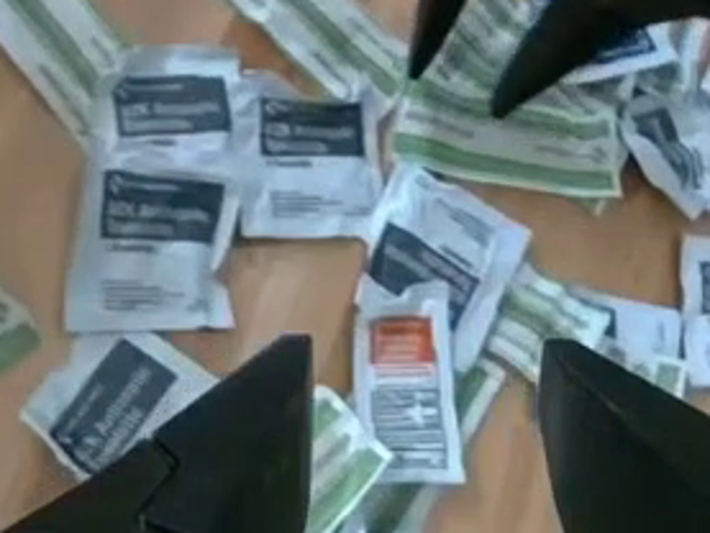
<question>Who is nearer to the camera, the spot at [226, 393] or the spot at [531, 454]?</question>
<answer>The spot at [226, 393].</answer>
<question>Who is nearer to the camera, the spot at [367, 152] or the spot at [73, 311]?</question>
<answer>The spot at [73, 311].</answer>
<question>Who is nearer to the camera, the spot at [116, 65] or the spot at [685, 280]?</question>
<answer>The spot at [116, 65].</answer>
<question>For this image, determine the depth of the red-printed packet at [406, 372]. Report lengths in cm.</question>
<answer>About 26 centimeters.</answer>
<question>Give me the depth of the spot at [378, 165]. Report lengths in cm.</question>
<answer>About 28 centimeters.</answer>
